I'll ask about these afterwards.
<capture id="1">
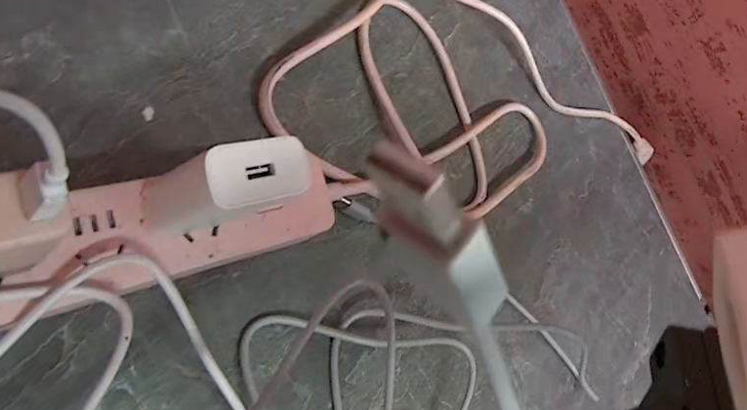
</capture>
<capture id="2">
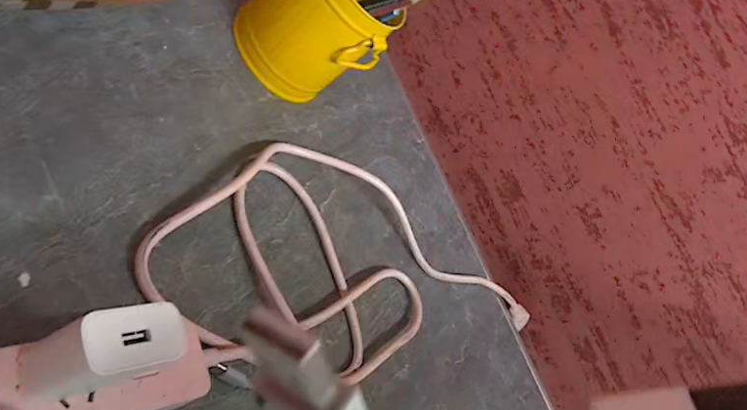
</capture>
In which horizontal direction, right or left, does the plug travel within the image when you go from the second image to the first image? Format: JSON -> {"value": "right"}
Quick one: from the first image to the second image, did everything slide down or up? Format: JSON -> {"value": "down"}
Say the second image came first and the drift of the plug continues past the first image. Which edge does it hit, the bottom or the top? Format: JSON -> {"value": "the top"}
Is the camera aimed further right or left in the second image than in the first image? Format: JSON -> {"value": "right"}
